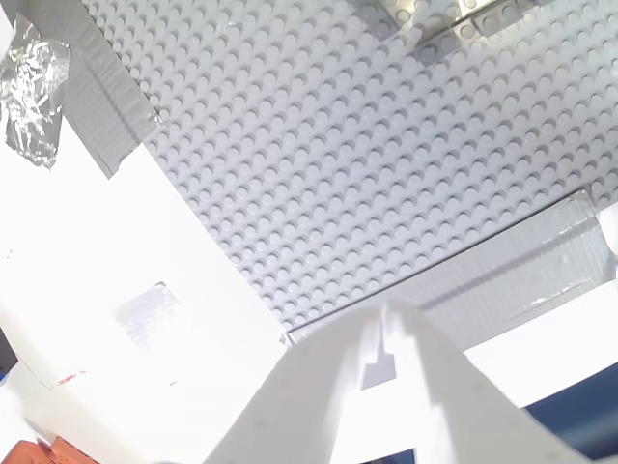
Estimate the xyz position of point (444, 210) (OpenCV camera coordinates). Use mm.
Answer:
(48, 0, 209)

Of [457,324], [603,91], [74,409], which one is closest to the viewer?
[603,91]

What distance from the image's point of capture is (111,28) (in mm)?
195

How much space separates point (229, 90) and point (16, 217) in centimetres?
15.5

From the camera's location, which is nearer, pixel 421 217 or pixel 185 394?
pixel 421 217

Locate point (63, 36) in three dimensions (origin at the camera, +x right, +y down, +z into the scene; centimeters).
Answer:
(-12.0, -7.9, 20.0)

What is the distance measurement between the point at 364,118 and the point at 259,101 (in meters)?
0.041

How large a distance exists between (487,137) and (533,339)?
0.106 m

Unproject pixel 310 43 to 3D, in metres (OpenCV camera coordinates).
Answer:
(-0.005, -0.060, 0.182)

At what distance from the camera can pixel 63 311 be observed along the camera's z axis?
0.907 feet

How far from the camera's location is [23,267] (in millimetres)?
266

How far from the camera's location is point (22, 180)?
0.770ft

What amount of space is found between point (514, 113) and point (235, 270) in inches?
5.64

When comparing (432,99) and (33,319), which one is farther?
(33,319)

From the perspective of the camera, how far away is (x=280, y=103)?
0.646ft

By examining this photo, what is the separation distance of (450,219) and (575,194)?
2.13 inches

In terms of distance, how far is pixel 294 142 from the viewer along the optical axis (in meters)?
0.204

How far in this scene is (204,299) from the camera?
0.253m

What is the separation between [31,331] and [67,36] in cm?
20.4

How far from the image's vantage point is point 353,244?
0.744ft

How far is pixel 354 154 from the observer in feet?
0.672

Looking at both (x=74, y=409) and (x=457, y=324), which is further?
(x=74, y=409)

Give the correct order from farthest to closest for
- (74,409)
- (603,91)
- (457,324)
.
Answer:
(74,409) > (457,324) > (603,91)
